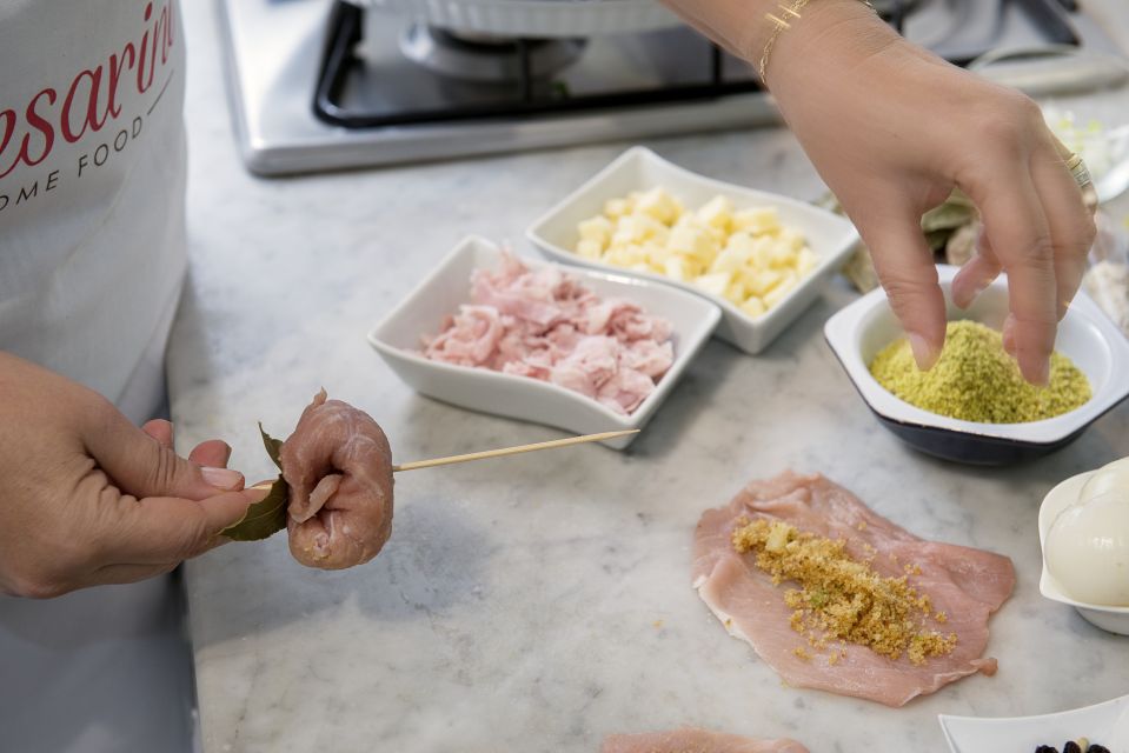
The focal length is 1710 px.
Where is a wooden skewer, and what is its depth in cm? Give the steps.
Position in the image: (512, 450)
Edges: (392, 468), (637, 431)
Size in pixels = sqrt((637 - 392)**2 + (468 - 431)**2) = 248 px
Actual size ~ 11.1 cm
Depth = focal length * actual size / size in pixels = 1710 * 11.1 / 248 = 76.5 cm
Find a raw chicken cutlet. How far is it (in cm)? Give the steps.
Position in the image: (865, 542)
Edges: (693, 545), (985, 632)
Size in pixels = sqrt((985 - 693)**2 + (632 - 545)**2) = 305 px
Actual size ~ 13.4 cm
Depth = focal length * actual size / size in pixels = 1710 * 13.4 / 305 = 75.1 cm
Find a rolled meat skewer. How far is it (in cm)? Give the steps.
Position in the image: (352, 481)
Edges: (246, 534), (635, 432)
Size in pixels = sqrt((635 - 246)**2 + (534 - 432)**2) = 402 px
Actual size ~ 16.9 cm
Depth = focal length * actual size / size in pixels = 1710 * 16.9 / 402 = 71.9 cm
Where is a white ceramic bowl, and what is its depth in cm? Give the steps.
Position in the image: (526, 388)
Edges: (369, 337), (691, 355)
Size in pixels = sqrt((691 - 369)**2 + (355 - 337)**2) = 323 px
Actual size ~ 16.0 cm
Depth = focal length * actual size / size in pixels = 1710 * 16.0 / 323 = 84.7 cm
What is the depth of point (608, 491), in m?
0.81
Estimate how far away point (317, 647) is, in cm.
74.1
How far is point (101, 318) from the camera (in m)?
0.79
